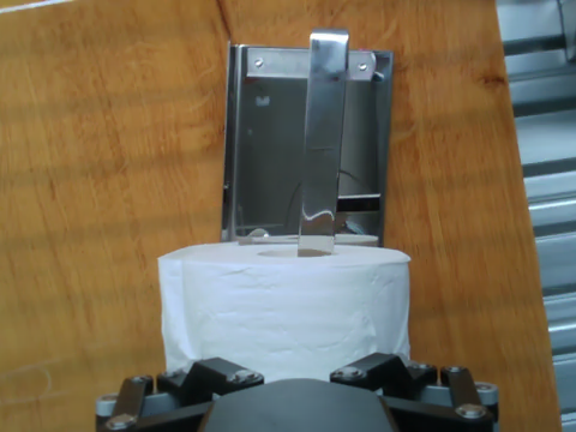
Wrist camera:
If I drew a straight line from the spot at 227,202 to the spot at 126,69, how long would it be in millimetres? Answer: 103 mm
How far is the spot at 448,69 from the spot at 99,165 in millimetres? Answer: 227 mm
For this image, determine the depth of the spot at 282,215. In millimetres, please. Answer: 338 mm
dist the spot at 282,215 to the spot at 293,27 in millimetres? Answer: 118 mm
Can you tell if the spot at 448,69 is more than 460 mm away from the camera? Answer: Nope
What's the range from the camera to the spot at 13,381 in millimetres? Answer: 339 mm
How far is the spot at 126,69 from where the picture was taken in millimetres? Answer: 339 mm
